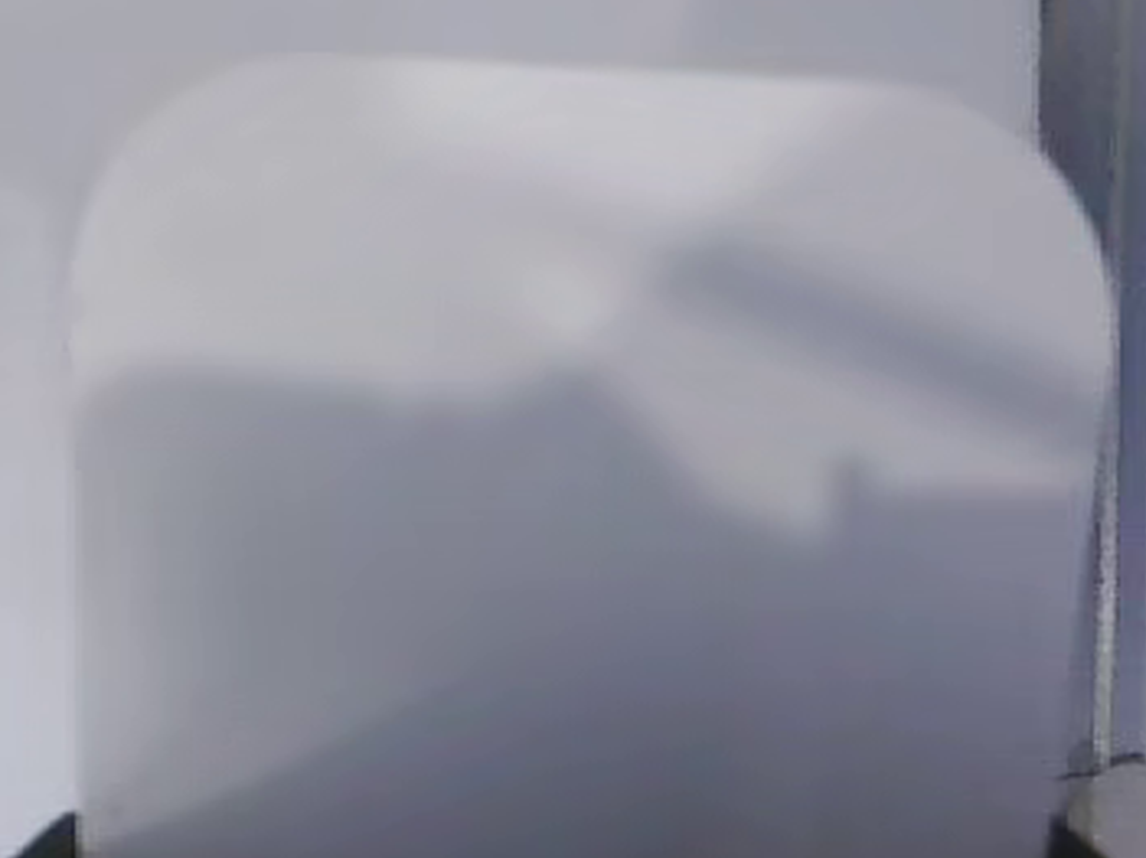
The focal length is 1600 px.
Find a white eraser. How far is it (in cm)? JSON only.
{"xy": [579, 660], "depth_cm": 9.9}
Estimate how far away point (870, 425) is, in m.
0.10
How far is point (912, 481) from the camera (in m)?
0.10
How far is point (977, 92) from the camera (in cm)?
25.6
